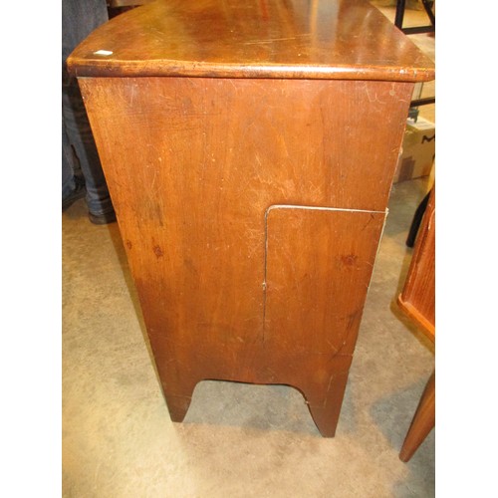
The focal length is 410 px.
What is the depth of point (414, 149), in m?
2.174
